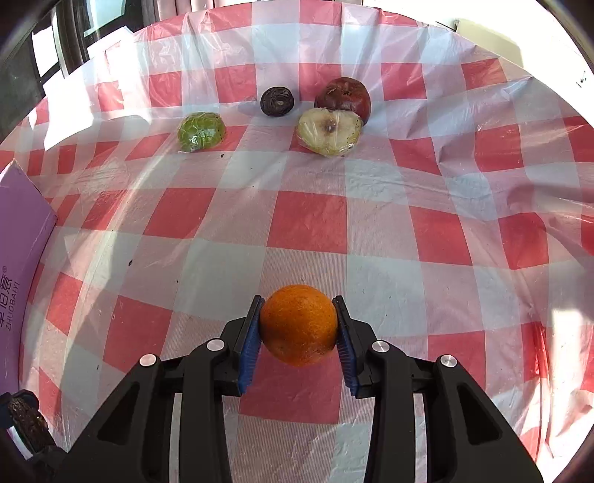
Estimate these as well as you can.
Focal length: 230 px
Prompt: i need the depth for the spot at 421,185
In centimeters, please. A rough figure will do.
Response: 20

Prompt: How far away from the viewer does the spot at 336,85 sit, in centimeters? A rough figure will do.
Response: 20

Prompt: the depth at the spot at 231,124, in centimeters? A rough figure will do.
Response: 25

